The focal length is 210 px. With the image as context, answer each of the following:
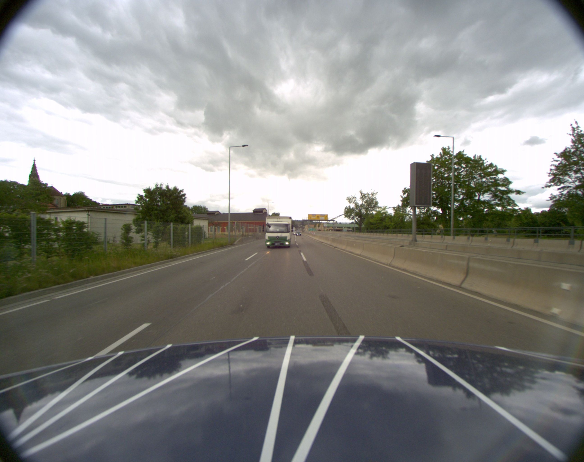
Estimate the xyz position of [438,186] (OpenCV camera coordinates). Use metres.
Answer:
(20.23, -6.45, 28.57)

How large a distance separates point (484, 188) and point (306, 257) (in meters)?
29.0

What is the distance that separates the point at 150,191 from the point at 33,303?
23.9m

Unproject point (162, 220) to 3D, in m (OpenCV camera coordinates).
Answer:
(-15.57, -1.57, 24.38)

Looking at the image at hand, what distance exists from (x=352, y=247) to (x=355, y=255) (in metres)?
1.74

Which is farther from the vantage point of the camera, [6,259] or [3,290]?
[6,259]

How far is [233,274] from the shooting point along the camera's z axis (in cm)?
834

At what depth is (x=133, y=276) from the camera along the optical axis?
814 centimetres

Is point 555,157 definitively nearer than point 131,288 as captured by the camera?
No

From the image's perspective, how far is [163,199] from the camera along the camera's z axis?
2461 centimetres

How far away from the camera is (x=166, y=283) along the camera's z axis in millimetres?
6887

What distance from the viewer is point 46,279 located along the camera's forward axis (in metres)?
5.74

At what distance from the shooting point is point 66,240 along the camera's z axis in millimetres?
8593

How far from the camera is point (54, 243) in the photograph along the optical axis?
26.8 feet

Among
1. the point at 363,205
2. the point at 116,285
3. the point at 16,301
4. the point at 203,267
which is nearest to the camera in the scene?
the point at 16,301

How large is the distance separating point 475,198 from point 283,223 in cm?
2521

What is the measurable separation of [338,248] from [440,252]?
36.3 feet

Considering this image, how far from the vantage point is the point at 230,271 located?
8911 mm

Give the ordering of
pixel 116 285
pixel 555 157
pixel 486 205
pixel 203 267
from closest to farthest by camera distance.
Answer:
pixel 116 285 < pixel 203 267 < pixel 555 157 < pixel 486 205

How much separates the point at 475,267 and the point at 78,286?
11.0 m

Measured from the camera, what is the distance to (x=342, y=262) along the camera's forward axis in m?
10.2

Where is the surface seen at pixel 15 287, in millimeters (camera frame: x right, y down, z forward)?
(-6976, 1359, 5146)
